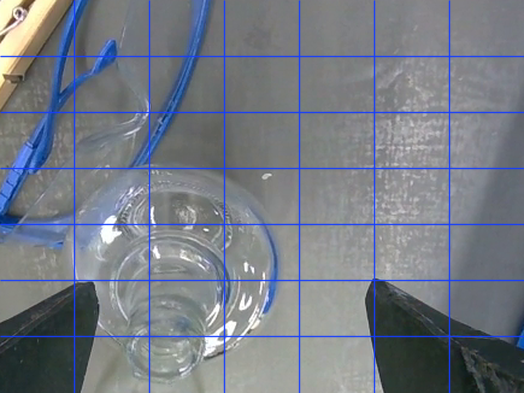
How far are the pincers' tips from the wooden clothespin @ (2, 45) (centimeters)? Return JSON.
{"result_cm": 11.9}
